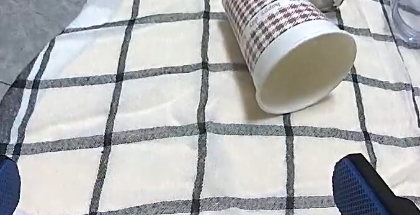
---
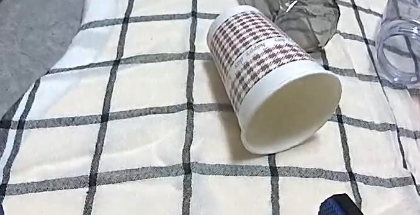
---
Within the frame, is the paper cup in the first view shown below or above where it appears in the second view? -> above
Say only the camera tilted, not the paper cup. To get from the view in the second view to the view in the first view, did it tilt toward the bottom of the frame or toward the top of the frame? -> toward the bottom of the frame
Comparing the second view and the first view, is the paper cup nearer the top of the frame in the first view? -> yes
